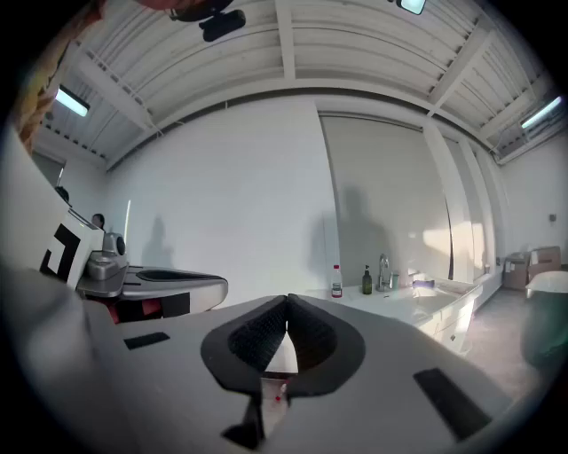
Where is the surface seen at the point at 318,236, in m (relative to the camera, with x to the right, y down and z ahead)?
(0.230, 0.059, 0.931)

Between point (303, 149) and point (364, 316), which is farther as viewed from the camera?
point (303, 149)

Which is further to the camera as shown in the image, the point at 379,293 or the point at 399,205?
the point at 399,205

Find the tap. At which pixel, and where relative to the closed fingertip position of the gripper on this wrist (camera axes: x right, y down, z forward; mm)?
[383,272], offset (681, 254, 671)

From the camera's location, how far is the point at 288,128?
1077 millimetres

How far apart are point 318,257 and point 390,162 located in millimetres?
1284

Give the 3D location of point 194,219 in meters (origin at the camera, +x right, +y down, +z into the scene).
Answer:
(-0.812, -0.077, 1.066)

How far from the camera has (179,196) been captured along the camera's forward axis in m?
1.121

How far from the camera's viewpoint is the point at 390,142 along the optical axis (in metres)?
1.154

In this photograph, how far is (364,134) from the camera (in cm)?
118.1

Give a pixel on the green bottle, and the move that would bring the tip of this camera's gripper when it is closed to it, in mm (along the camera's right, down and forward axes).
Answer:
(366,281), offset (540, 303, 673)

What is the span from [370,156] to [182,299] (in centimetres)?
163.1

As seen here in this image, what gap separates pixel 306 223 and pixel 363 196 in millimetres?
635

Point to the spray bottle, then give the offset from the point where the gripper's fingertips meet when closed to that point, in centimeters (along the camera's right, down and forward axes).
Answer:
(337, 283), offset (32.6, 28.7, 65.4)

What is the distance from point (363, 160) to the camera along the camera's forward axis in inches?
45.16

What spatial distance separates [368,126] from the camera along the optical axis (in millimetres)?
1191

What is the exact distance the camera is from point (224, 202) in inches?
41.26

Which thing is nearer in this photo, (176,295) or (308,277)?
(176,295)

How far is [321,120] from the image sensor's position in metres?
1.232

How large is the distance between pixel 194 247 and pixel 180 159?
3.420 ft
